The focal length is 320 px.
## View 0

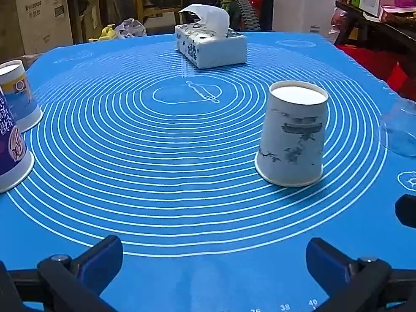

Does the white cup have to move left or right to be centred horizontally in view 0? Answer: Left.
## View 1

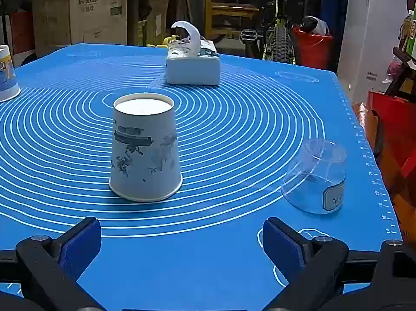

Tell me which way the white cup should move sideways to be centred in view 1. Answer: Right.
